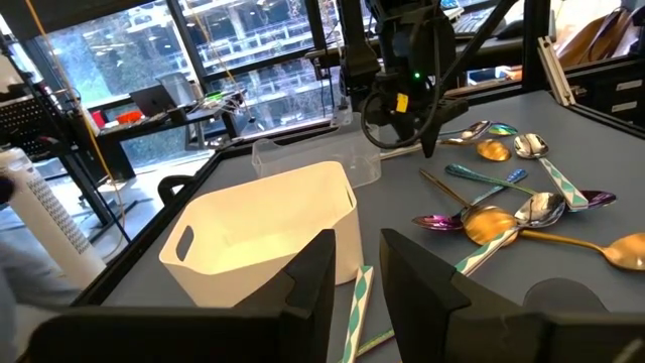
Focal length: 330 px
(1) If the camera pans right, does the teal-and-white patterned handle at pixel (576, 201) leave the frame earlier or later than whatever is at the centre right now?
Solution: Later.
(2) In a selfie-style mirrored version of this photo, is the gold spoon at pixel (623, 253) on the right side?
Solution: No.
